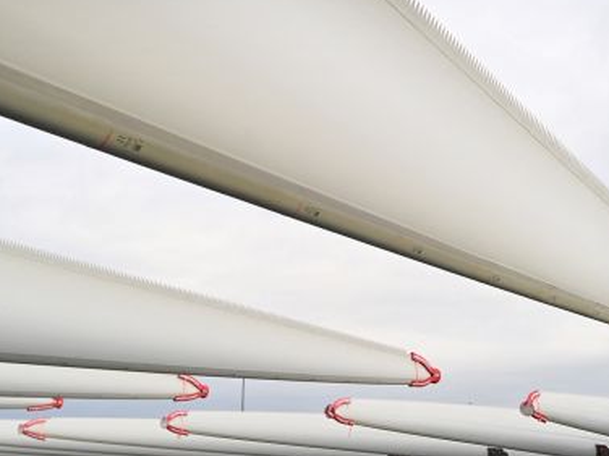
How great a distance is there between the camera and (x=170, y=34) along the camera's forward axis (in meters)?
3.21

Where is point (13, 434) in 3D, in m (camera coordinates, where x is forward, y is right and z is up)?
(25.23, -10.43, -7.41)

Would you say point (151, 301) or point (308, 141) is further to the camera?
point (151, 301)

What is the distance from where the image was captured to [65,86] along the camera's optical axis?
10.3ft

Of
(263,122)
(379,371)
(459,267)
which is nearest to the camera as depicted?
(263,122)

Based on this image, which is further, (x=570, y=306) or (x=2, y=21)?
(x=570, y=306)

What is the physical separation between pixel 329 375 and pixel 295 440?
12.0m

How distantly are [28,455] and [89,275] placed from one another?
25532 mm

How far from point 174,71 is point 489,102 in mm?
2022

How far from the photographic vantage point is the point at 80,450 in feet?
85.5

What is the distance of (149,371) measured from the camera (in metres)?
8.30

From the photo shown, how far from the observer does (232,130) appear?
139 inches

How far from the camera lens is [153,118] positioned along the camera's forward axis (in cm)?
336

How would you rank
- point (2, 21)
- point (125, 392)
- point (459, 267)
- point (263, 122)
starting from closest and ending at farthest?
point (2, 21) → point (263, 122) → point (459, 267) → point (125, 392)

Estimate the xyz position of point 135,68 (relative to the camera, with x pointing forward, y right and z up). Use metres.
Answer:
(3.18, -0.75, 0.71)

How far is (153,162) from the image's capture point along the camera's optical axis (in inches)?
144

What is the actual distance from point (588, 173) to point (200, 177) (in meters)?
2.92

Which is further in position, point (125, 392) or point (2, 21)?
point (125, 392)

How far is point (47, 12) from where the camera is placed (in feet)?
9.62

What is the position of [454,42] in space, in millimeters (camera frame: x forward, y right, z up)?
(4038, 848, 1049)

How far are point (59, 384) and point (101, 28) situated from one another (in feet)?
32.9

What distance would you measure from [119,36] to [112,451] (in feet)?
84.1

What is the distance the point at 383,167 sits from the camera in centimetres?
412
